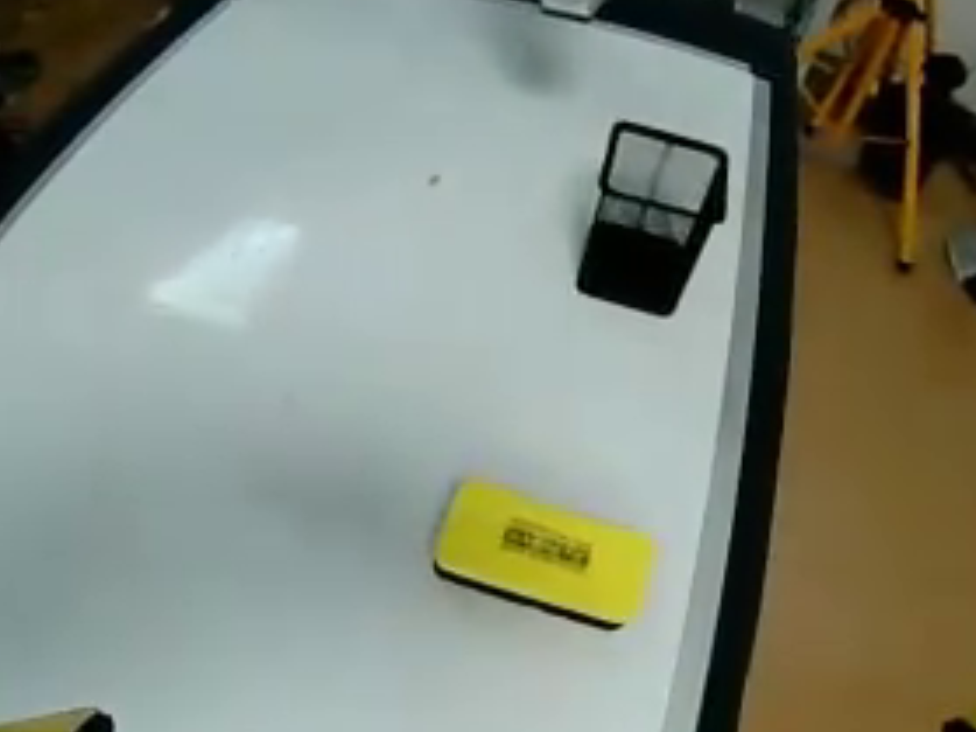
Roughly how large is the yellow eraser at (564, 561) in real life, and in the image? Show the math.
Actual size ≈ 11.1 cm
Edges: (442, 523), (646, 587)
Size in pixels = √((646 - 442)² + (587 - 523)²) = 214 px
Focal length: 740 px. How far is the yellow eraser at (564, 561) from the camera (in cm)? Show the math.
Distance = focal length · actual size / size in pixels = 740 · 11.1 / 214 = 38.4 cm
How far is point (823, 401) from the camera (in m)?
1.497
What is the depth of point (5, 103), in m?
1.687
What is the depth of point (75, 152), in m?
0.523
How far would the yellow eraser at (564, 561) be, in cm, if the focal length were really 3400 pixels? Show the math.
Distance = focal length · actual size / size in pixels = 3400 · 11.1 / 214 = 176.4 cm
